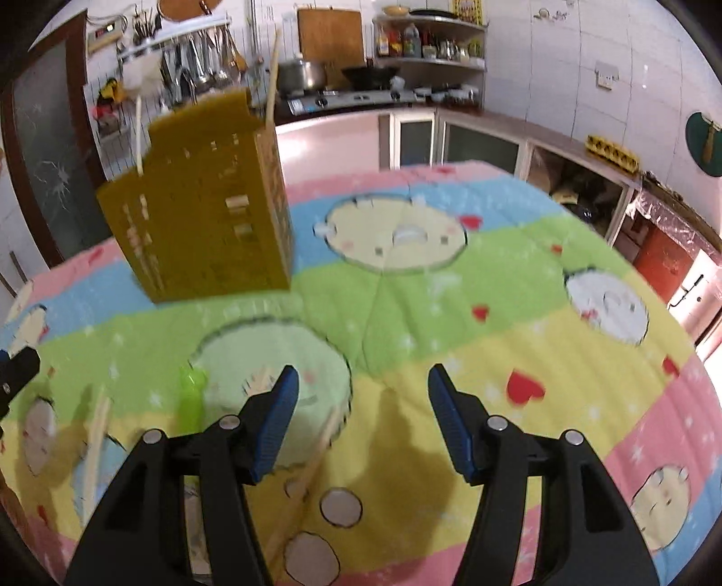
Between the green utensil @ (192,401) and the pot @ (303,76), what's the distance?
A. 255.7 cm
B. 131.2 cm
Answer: B
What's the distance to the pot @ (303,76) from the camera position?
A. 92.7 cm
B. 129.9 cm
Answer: A
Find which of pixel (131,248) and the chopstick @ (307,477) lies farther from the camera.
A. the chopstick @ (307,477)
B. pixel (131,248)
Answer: B
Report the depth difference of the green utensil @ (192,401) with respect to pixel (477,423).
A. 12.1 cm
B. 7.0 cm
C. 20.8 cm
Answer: B
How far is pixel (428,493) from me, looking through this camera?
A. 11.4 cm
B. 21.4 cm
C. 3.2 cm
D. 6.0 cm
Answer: A
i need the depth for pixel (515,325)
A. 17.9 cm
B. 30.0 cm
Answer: A
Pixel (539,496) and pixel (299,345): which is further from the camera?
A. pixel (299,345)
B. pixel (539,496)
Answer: A
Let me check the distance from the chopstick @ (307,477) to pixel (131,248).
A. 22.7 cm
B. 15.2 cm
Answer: A
